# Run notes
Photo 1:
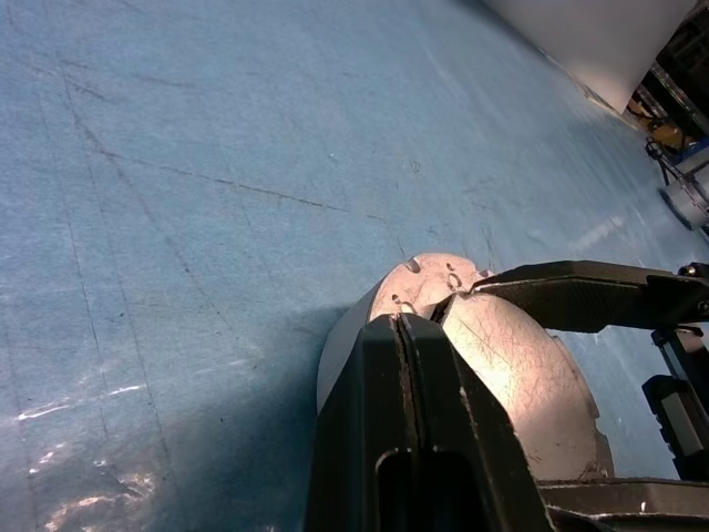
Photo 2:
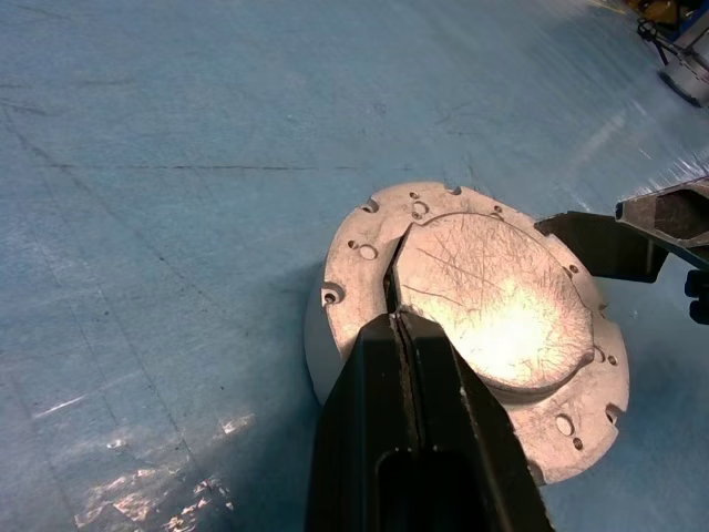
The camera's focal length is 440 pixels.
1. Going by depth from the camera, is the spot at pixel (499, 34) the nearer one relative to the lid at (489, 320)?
No.
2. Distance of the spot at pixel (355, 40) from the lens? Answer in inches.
Around 10.4 inches.
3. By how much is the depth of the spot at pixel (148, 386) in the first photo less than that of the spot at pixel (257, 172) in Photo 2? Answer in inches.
2.5 inches.
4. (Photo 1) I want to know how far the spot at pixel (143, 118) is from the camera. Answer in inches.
Around 5.8 inches.
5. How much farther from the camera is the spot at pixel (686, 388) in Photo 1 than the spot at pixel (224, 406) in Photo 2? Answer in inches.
1.1 inches.
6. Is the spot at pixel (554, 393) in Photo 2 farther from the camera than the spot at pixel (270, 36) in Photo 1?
No.
